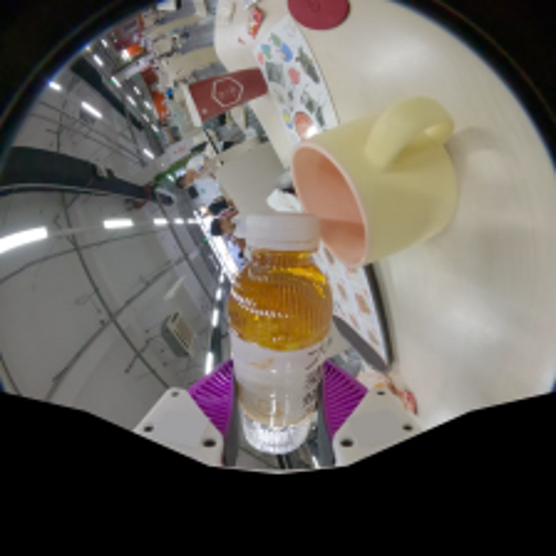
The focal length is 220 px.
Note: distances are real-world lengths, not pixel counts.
Question: Checking: how far is the spot at column 162, row 276 from the spot at column 378, row 160? Tell me briefly.
Answer: Roughly 6391mm in a straight line.

Question: Where along the depth axis is the spot at column 162, row 276, counting from the camera? Answer in a sentence.
Answer: That's 5537mm.

Question: State how much farther from the camera the spot at column 204, row 343 is than the spot at column 331, row 366. Answer in a sentence.
Answer: It's 5856mm deeper.

Question: What's the depth of the spot at column 378, row 160 in this frame? Answer in a sentence.
Answer: Its depth is about 78mm.

Question: How far is the spot at column 366, row 199 from me, looking through this camera? Answer in a sentence.
Answer: It's roughly 85mm from the lens.

Question: Looking at this photo, would you say the spot at column 336, row 289 is nearer to the camera than the spot at column 157, row 296? Write 1 for yes and 0 for no.
Answer: 1

